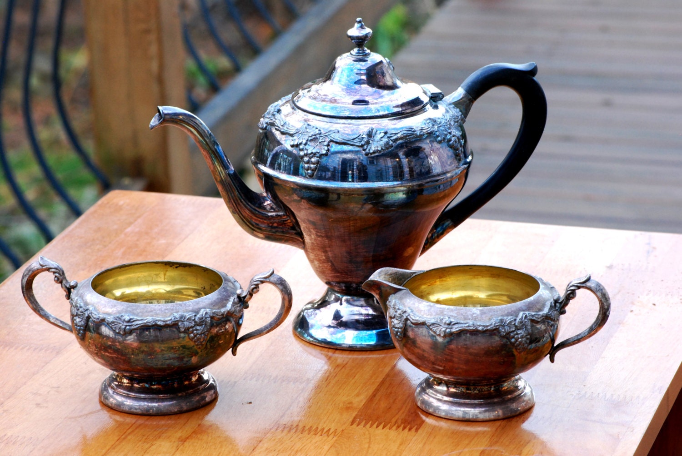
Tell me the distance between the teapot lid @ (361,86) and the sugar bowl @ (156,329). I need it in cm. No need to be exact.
22cm
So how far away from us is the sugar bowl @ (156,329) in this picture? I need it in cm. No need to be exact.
88cm
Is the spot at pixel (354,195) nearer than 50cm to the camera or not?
no
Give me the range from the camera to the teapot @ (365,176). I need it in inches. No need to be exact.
37in
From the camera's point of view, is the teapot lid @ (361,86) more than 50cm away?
yes
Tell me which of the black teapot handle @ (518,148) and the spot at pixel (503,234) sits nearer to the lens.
the black teapot handle @ (518,148)
